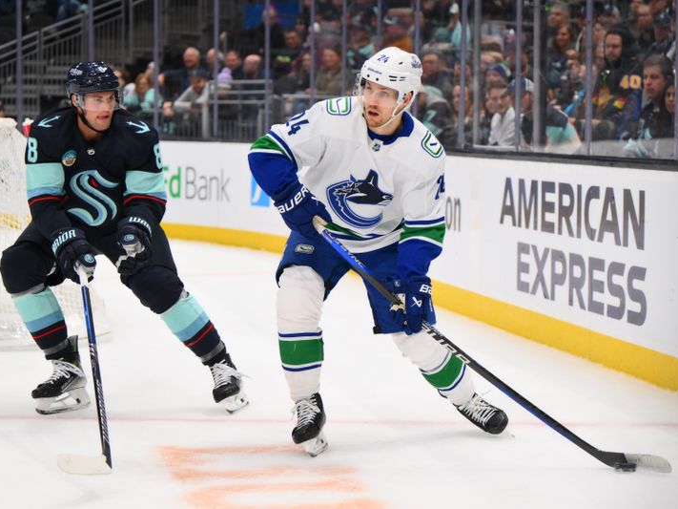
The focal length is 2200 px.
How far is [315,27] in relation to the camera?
51.2 ft

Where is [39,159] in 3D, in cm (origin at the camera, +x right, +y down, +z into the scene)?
(-89, -28, 652)

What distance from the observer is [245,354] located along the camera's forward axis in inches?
347

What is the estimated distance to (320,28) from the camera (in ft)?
51.0

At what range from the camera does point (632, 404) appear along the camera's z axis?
7215 mm

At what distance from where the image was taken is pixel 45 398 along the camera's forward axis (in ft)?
22.5

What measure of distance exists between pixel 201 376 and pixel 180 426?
138 centimetres

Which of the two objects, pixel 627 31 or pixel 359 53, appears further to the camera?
pixel 359 53

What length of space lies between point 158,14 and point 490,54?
644 cm

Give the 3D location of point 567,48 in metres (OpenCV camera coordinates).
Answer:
(1.03, -0.93, 9.92)

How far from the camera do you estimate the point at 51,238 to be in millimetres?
6385

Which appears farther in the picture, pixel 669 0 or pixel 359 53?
pixel 359 53

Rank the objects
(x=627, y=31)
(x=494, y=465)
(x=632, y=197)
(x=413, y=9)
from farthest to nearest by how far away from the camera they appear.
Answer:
(x=413, y=9)
(x=627, y=31)
(x=632, y=197)
(x=494, y=465)

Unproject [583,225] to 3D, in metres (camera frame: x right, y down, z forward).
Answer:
(0.94, -0.11, 8.47)

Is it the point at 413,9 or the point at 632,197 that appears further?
the point at 413,9

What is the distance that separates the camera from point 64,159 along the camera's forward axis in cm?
657

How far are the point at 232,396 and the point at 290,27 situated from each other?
954cm

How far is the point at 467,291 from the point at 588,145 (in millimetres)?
1412

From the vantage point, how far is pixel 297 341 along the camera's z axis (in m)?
5.93

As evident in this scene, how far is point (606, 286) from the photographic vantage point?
8.16 m

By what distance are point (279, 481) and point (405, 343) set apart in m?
0.83

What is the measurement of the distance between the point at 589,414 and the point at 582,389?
0.69 m

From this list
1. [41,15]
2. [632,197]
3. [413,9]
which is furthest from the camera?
[41,15]
